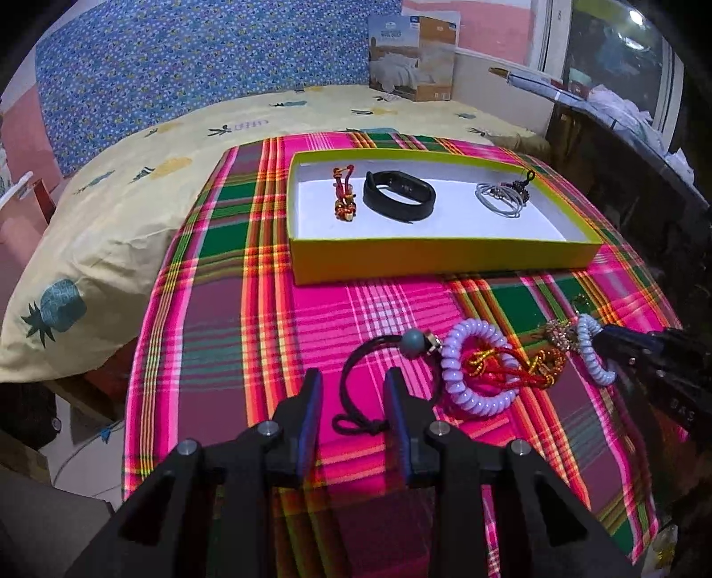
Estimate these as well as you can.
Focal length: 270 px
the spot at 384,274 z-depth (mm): 165
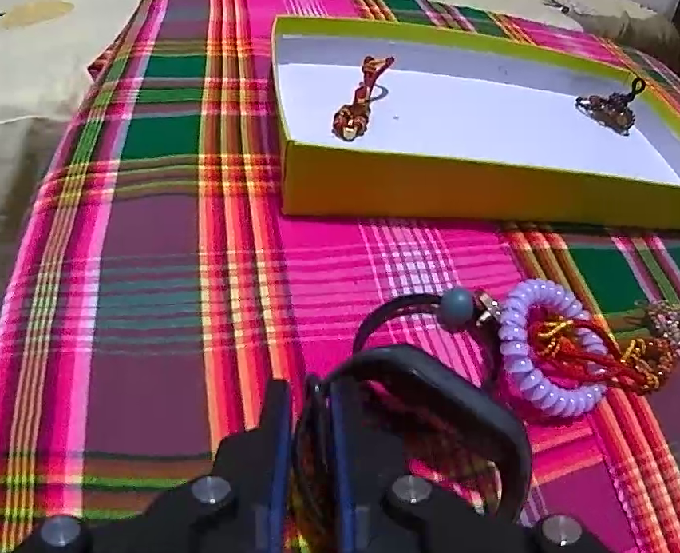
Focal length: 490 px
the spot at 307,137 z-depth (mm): 232
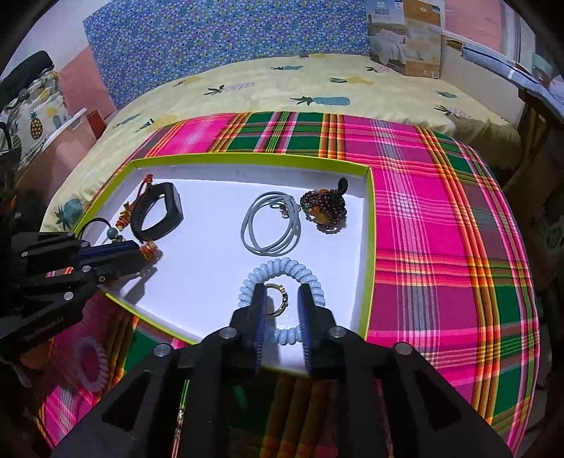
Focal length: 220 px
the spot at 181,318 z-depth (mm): 132
